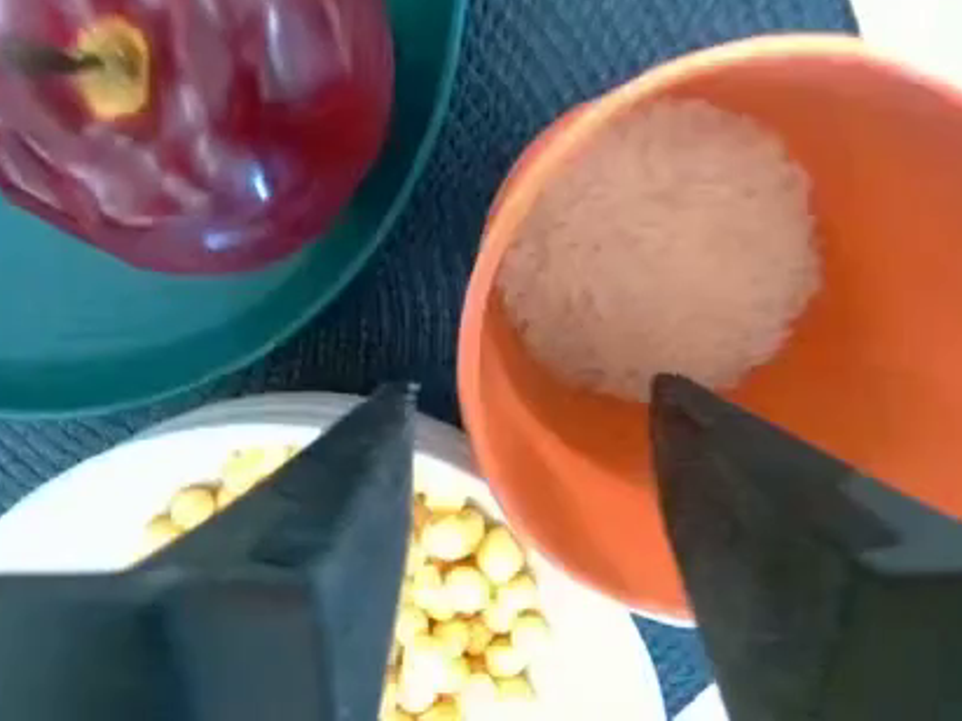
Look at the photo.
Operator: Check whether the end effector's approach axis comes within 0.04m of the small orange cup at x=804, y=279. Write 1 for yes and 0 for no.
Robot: 0
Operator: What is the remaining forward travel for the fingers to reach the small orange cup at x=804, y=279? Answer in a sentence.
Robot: The axial distance from the jaws to the small orange cup at x=804, y=279 is 2.3in.
